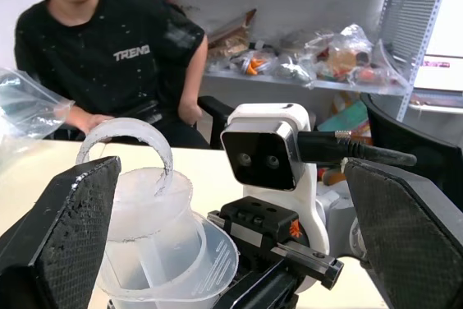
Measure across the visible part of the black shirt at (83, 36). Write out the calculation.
Physical span ≈ 47.2 cm
Edges: (24, 11), (183, 80)
Span in pixels = √((183 − 24)² + (80 − 11)²) = 173 px
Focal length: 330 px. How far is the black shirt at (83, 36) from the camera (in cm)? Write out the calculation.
Depth = focal length × physical span ÷ span in pixels = 330 × 47.2 ÷ 173 = 90.0 cm
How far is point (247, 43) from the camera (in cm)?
150.0
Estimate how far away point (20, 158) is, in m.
0.564
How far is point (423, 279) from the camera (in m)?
0.065
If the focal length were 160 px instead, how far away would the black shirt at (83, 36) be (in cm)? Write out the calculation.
Depth = focal length × physical span ÷ span in pixels = 160 × 47.2 ÷ 173 = 43.7 cm
